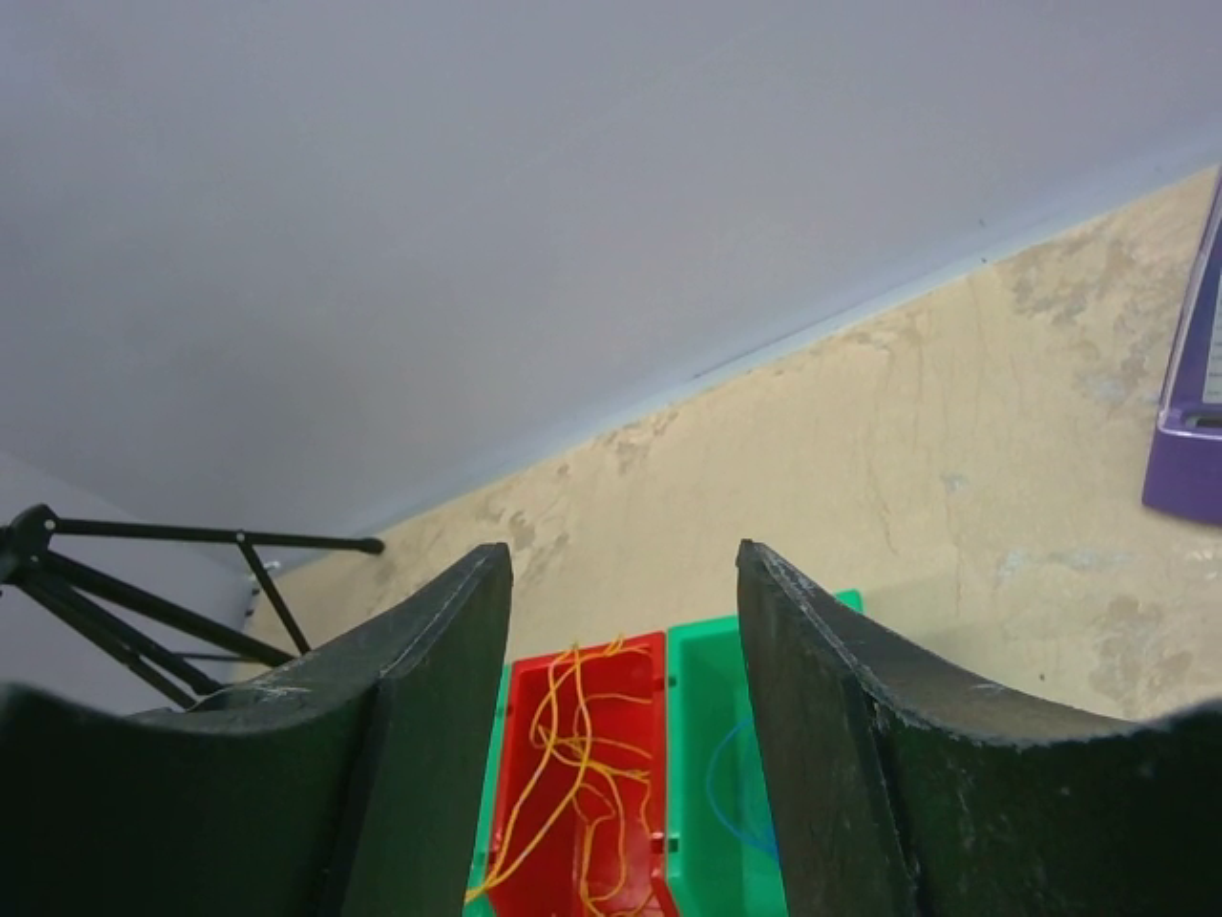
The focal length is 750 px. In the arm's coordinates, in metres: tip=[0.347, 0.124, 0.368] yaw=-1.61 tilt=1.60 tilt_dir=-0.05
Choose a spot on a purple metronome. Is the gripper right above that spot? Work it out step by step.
Purple metronome: pixel (1186, 453)
Going straight down, the gripper lands at: (1002, 897)
Offset right in the image ≈ 0.157 m
Offset up in the image ≈ 0.172 m
Image right, in the arm's axes = (cos(yaw), sin(yaw)) = (cos(-1.61), sin(-1.61)) = (-0.039, -0.999)
Image up, in the arm's axes = (-sin(yaw), cos(yaw)) = (0.999, -0.039)
Move = offset right × image right + offset up × image up = 0.157 × (-0.039, -0.999) + 0.172 × (0.999, -0.039) = (0.166, -0.164) m
New position = tip + move = (0.347, 0.124) + (0.166, -0.164) = (0.513, -0.040) m
Distance to move = √(0.166² + (-0.164)²) = 0.233 m
Lined up (within 0.02 m)? 0.233 ≥ 0.02, so no
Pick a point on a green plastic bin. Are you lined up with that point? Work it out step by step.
Green plastic bin: pixel (718, 877)
Going straight down, the gripper lands at: (1002, 897)
Offset right in the image ≈ -0.137 m
Offset up in the image ≈ 0.019 m
Image right, in the arm's axes = (cos(yaw), sin(yaw)) = (cos(-1.61), sin(-1.61)) = (-0.039, -0.999)
Image up, in the arm's axes = (-sin(yaw), cos(yaw)) = (0.999, -0.039)
Move = offset right × image right + offset up × image up = -0.137 × (-0.039, -0.999) + 0.019 × (0.999, -0.039) = (0.024, 0.136) m
New position = tip + move = (0.347, 0.124) + (0.024, 0.136) = (0.371, 0.260) m
Distance to move = √(0.024² + 0.136²) = 0.138 m
Lined up (within 0.02 m)? 0.138 ≥ 0.02, so no
